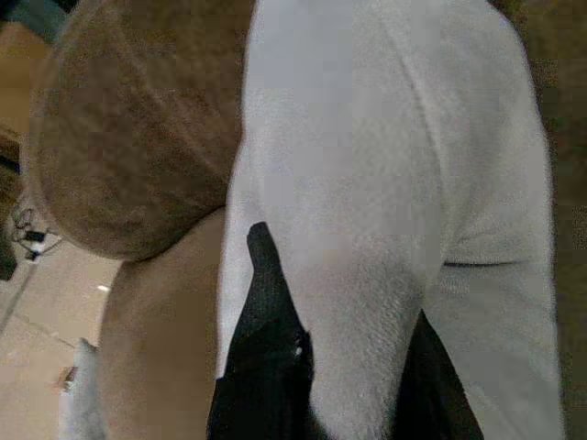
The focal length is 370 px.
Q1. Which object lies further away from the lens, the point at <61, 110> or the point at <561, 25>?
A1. I'd go with the point at <61, 110>.

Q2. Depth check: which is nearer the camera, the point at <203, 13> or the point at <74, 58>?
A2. the point at <203, 13>

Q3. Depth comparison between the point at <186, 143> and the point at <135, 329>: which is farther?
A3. That's the point at <135, 329>.

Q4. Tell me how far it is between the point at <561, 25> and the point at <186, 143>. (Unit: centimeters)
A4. roughly 40.8 cm

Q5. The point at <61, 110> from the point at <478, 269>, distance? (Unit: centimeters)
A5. 54.0 cm or so.

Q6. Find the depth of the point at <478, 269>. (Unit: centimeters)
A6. The camera is 11.0 cm from the point at <478, 269>.

